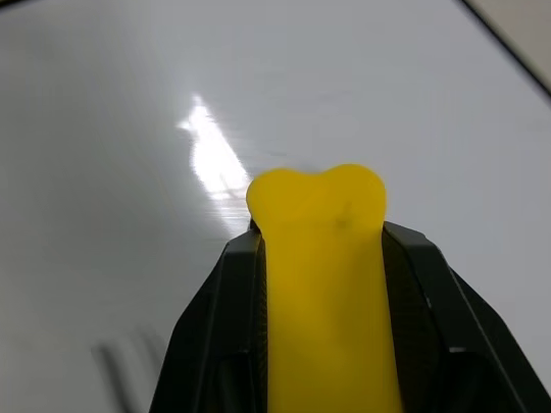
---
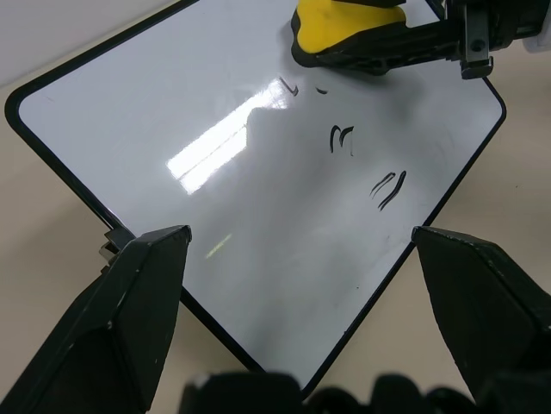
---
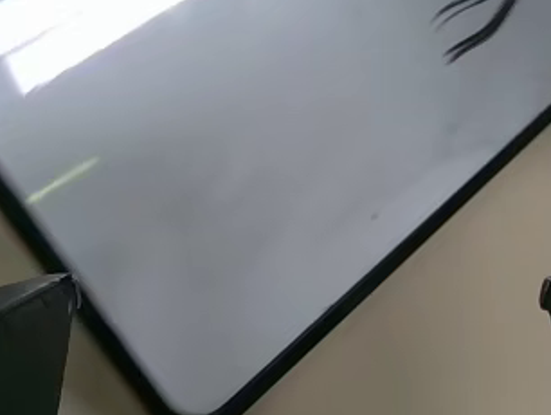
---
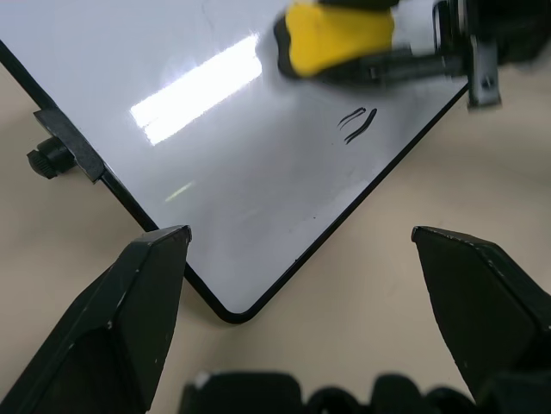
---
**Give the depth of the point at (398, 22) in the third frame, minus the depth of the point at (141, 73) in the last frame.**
3.7 centimetres.

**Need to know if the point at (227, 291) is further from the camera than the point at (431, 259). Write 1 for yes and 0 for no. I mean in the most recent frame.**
1

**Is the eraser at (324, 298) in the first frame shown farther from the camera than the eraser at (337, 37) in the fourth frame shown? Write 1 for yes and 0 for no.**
0

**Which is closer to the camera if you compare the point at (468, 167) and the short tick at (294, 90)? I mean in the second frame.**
The short tick at (294, 90).

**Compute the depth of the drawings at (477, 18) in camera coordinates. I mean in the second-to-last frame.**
18.6 centimetres.

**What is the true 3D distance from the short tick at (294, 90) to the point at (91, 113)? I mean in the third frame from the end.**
10.3 centimetres.

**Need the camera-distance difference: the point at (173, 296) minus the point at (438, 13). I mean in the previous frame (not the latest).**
-3.9 centimetres.

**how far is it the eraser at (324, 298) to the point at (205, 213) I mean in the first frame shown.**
4.8 centimetres.

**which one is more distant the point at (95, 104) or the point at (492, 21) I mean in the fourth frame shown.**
The point at (492, 21).

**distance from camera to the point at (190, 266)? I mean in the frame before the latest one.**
14.2 centimetres.

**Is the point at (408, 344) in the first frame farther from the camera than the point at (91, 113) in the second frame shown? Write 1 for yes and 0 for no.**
0

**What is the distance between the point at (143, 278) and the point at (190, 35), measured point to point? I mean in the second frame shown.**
14.5 centimetres.

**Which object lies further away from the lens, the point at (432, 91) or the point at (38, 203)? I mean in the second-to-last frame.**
The point at (432, 91).

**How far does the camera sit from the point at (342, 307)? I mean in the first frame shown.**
8.4 centimetres.

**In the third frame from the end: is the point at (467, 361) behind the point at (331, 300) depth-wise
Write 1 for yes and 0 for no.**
0

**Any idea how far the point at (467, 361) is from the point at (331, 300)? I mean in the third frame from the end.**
10.1 centimetres.

